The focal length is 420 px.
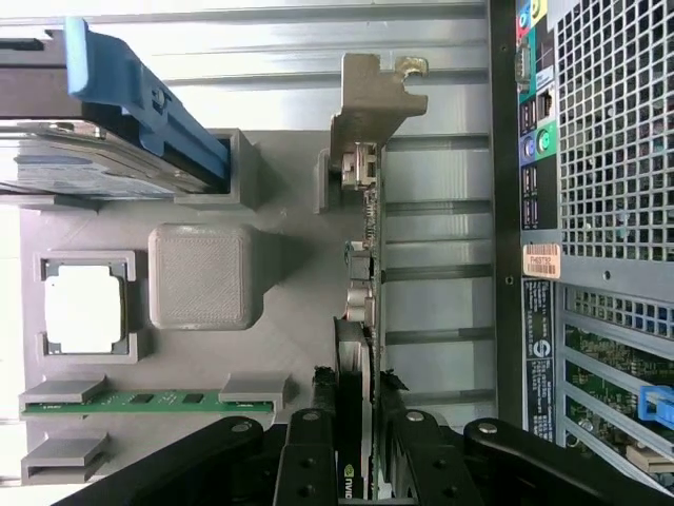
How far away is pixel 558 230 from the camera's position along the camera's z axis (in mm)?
202

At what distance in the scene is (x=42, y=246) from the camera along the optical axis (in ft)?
0.80

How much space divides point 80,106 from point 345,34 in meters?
0.20

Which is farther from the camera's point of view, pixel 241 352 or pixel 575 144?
pixel 241 352

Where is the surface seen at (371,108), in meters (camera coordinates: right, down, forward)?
(0.009, -0.041, 0.112)

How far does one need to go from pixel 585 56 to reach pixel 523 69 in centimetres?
4.8

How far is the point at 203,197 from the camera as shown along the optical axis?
8.27 inches

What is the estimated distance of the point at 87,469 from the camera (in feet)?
0.75

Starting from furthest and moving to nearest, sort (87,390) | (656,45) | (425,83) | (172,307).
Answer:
(425,83), (87,390), (656,45), (172,307)

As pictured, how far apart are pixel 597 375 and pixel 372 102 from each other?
0.591 ft

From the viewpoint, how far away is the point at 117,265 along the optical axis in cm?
23.4

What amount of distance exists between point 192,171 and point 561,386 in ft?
0.76

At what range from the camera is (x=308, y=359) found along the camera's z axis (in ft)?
0.83

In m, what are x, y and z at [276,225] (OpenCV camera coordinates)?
(-0.036, -0.020, 0.249)

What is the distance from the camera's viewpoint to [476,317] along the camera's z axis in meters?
0.26

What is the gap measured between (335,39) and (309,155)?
0.241 feet

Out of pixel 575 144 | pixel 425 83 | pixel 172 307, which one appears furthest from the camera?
pixel 425 83

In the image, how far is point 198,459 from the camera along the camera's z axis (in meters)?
0.09

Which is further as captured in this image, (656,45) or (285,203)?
(285,203)

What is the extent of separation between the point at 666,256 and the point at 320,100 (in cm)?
19.2

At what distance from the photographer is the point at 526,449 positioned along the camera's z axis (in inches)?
3.56

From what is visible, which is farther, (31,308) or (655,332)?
(31,308)

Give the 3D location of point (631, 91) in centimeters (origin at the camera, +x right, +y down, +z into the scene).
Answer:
(11.0, -6.2, 15.2)
